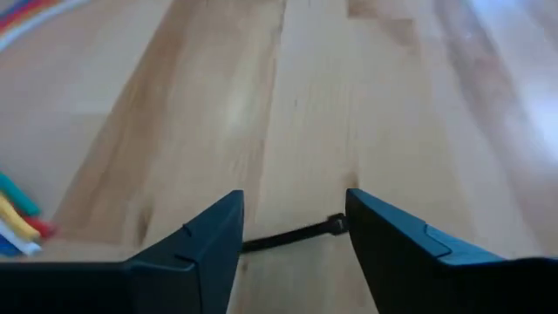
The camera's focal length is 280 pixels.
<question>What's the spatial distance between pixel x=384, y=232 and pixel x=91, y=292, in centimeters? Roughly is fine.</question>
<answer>Roughly 7 cm in a straight line.</answer>
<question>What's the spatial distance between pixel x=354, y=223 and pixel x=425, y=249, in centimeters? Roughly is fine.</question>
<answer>Roughly 4 cm in a straight line.</answer>
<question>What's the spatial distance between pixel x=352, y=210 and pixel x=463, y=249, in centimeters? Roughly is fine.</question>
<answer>Roughly 4 cm in a straight line.</answer>
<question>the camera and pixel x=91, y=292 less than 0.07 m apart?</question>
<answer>yes</answer>
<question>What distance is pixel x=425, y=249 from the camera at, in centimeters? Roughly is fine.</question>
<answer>I'd estimate 6 cm.</answer>
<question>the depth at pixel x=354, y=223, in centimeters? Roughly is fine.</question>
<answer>Roughly 10 cm.</answer>
